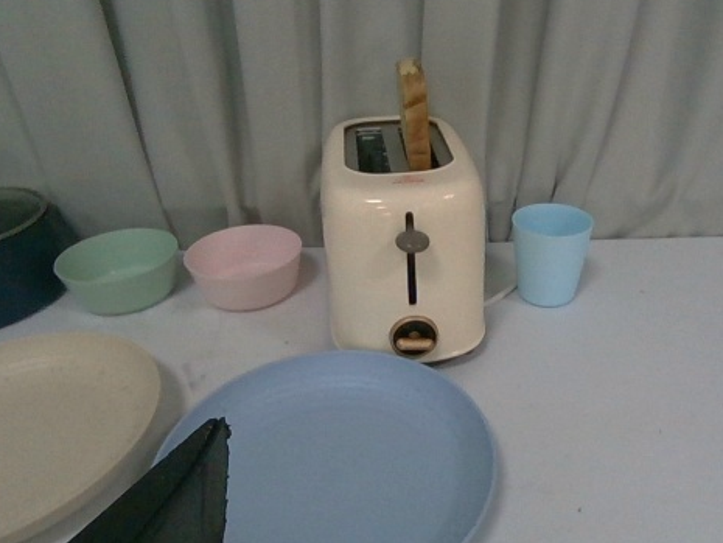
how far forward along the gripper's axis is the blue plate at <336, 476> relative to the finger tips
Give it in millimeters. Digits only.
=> 225
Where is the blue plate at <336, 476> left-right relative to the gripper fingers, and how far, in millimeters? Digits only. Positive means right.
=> -57
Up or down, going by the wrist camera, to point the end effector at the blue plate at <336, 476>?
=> down
